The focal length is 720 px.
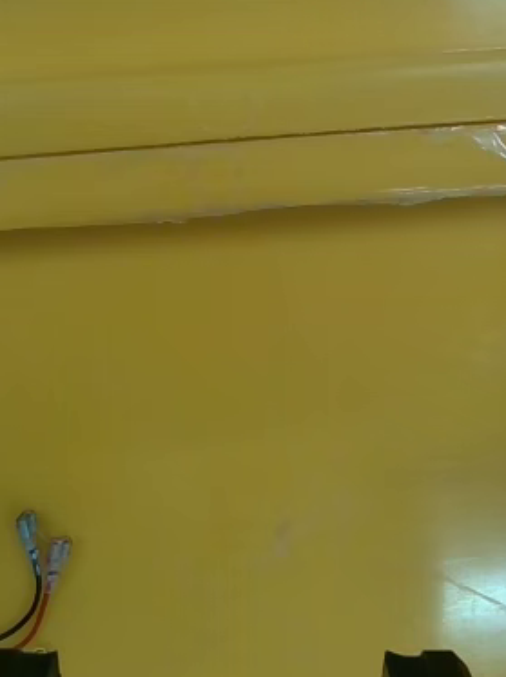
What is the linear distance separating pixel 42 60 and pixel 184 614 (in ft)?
0.641

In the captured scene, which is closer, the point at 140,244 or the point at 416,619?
the point at 140,244

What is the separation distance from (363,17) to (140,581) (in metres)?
0.203

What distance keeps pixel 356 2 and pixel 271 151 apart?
0.078 meters

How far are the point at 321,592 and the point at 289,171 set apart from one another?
166 millimetres

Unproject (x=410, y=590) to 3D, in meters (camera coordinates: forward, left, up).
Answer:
(0.269, -0.058, -0.094)

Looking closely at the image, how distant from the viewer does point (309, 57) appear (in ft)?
0.702

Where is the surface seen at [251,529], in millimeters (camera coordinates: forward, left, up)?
(256, 1, -68)

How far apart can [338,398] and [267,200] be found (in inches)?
3.73

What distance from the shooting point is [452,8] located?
21.3 cm

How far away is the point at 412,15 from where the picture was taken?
213 millimetres

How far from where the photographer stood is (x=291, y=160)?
0.545ft

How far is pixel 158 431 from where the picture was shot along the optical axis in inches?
9.56

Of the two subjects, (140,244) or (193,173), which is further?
(140,244)

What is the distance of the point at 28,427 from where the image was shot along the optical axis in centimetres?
23.8

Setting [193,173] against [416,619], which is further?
[416,619]

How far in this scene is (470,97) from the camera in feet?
0.546

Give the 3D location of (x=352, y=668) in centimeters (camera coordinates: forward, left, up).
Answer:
(27.7, -3.8, -12.6)

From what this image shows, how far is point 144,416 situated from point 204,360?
1.11 inches

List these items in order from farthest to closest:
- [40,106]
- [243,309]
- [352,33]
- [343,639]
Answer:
[343,639]
[243,309]
[352,33]
[40,106]

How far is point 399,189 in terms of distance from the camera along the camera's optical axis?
6.80 inches

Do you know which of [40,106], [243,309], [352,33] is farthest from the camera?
[243,309]

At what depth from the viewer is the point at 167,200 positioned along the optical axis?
0.168 metres
